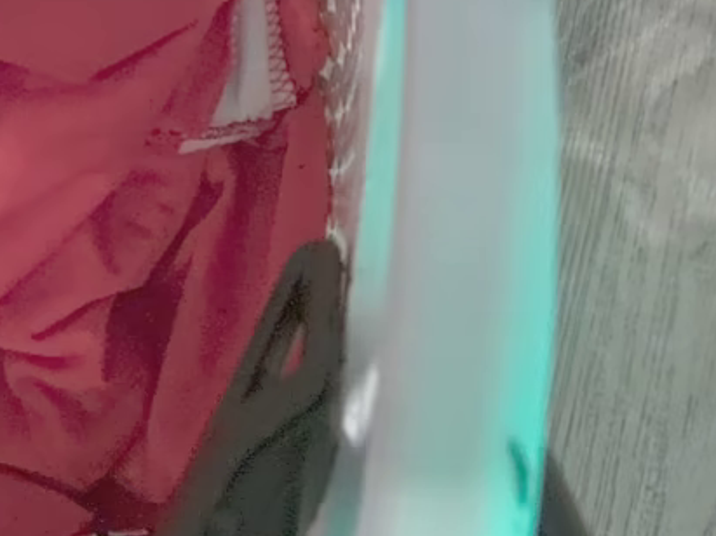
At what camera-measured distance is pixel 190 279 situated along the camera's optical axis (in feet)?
0.559

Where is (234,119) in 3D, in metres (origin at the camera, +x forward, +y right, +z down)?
(0.156, -0.023, -0.027)

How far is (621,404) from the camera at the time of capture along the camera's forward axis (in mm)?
229

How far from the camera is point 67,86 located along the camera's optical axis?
0.448 ft

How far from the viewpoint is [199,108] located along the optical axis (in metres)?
0.152

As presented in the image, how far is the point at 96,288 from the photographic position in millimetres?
160

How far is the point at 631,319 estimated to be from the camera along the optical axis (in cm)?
22.5

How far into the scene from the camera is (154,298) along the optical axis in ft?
0.569

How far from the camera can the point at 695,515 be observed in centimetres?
23.4

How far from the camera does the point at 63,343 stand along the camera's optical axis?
16.4 cm
